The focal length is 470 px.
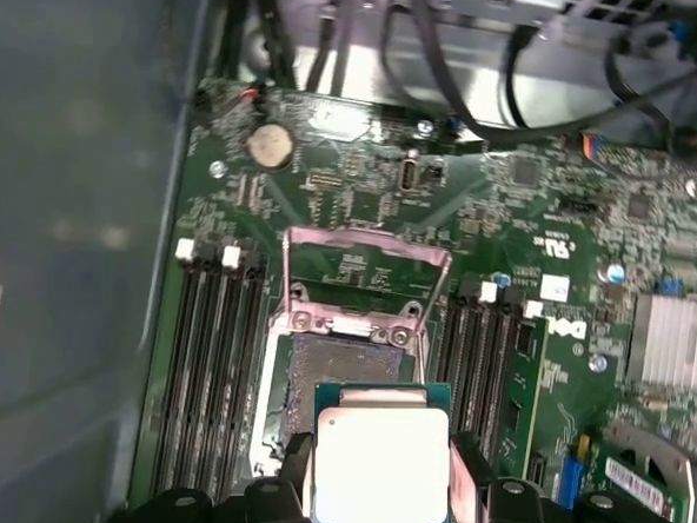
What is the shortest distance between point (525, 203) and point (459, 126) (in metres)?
0.05

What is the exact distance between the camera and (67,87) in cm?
13.1

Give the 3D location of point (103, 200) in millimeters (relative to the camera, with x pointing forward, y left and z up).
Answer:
(161, 85, 21)

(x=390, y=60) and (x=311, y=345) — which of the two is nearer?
(x=311, y=345)

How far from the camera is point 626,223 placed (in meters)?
0.22

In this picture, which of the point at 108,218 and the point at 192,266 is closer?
the point at 108,218

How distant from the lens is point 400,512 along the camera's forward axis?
0.493 feet

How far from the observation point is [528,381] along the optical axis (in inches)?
7.80

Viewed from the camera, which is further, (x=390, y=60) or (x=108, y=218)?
(x=390, y=60)

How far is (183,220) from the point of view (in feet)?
0.73

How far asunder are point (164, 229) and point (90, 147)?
2.76 inches

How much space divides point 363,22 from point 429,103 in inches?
2.16

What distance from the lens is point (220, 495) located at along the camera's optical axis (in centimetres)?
21.8

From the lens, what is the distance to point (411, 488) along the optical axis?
15.0 centimetres

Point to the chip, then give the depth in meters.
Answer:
[373, 456], 0.150 meters

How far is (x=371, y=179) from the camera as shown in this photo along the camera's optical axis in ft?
0.74

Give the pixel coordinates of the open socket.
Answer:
(332,377)

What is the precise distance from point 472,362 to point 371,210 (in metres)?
0.09

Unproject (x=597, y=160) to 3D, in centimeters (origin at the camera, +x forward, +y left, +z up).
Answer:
(20.8, -11.3, 4.6)
